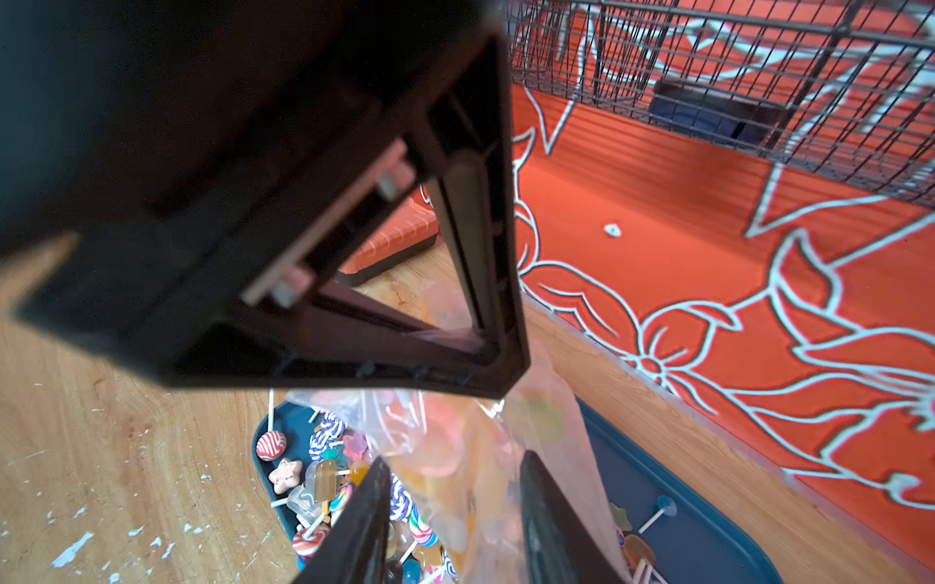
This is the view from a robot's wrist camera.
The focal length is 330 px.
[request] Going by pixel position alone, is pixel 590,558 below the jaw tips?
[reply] Yes.
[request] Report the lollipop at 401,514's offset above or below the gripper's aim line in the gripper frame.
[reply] 6.2 in down.
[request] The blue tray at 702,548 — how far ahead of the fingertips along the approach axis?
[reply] 3.6 in.
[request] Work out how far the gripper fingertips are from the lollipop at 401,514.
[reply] 7.2 in.
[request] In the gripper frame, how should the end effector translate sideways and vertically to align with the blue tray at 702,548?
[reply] 8.0 in to the right; 8.5 in down.
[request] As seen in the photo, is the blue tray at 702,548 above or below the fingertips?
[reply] Below.
